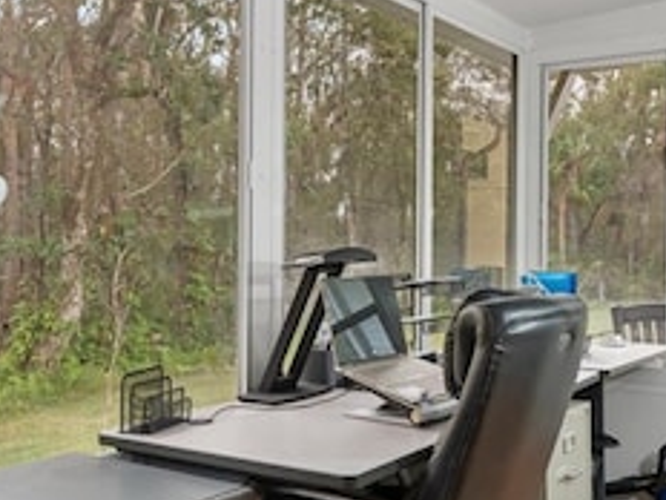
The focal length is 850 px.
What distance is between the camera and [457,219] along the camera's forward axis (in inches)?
145

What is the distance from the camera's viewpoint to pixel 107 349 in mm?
2205

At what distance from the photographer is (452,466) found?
5.41 feet

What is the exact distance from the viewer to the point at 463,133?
3727 millimetres

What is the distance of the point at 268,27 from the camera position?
2.58 meters

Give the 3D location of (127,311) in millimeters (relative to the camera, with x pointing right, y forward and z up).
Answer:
(-537, 2252, -163)

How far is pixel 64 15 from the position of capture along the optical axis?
6.80ft

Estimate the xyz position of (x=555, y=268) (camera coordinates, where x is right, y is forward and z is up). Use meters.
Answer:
(1.09, 4.11, -0.09)

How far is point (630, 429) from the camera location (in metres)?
3.79

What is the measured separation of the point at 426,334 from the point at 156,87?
1587 millimetres

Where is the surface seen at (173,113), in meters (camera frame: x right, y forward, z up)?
(-0.44, 2.36, 0.38)

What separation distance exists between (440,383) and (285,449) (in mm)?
731

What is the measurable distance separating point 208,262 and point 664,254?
7.36 ft

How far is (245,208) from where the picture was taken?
252 centimetres

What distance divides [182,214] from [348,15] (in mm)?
1089

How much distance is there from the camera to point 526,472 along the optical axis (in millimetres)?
1829

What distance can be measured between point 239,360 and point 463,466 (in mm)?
1026
